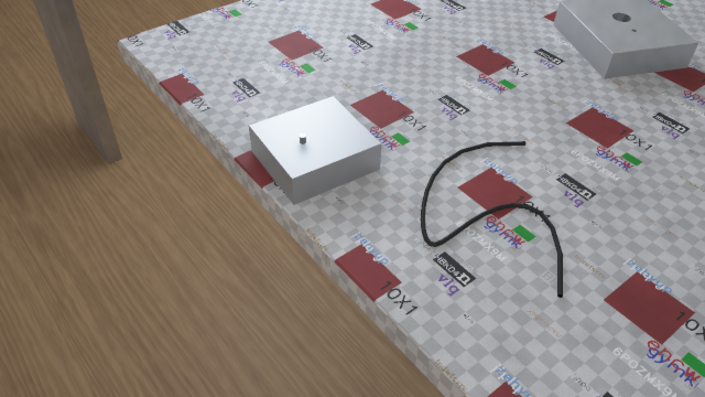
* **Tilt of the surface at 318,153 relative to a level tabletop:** 0°
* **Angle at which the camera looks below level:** 45°
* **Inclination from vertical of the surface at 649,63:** 0°
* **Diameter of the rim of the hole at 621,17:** 2.3cm
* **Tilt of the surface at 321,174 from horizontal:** 89°
